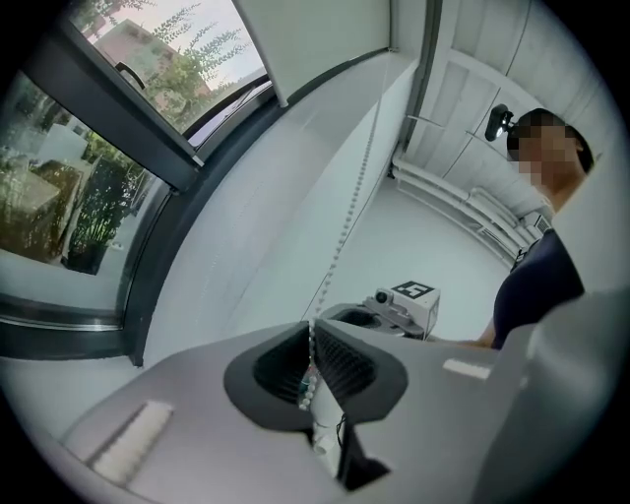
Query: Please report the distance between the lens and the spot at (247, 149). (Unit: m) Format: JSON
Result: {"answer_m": 0.329}
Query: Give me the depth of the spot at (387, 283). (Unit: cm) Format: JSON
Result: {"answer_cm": 159.1}
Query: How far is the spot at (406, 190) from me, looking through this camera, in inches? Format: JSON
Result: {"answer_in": 67.6}
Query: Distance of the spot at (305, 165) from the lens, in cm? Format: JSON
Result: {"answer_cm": 27.0}
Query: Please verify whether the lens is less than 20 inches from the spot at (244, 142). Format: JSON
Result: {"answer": true}
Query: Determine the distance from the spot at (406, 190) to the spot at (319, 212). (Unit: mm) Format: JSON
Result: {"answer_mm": 1982}
